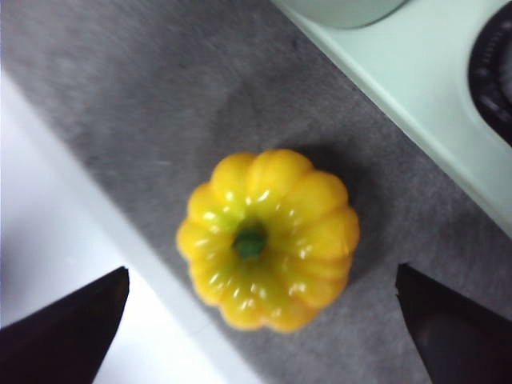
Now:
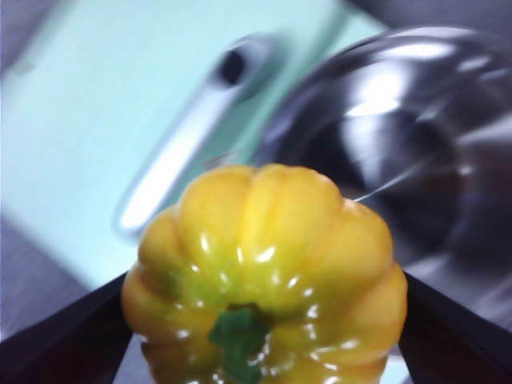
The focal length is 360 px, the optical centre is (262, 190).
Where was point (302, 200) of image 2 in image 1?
moved
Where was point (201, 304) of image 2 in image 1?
moved
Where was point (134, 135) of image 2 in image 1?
out of view
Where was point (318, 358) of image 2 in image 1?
moved
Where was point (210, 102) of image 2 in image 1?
out of view
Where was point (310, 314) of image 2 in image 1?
moved
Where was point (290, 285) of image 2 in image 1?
moved
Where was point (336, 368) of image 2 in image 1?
moved
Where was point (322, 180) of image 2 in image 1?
moved
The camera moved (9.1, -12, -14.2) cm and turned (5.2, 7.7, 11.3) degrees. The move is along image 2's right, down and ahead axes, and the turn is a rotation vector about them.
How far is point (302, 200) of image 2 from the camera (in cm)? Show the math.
Match in image 1: it moved, so can't triangulate
Depth ~ 8.8 cm
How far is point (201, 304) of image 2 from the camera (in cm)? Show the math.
Match in image 1: it moved, so can't triangulate
Depth ~ 8.3 cm
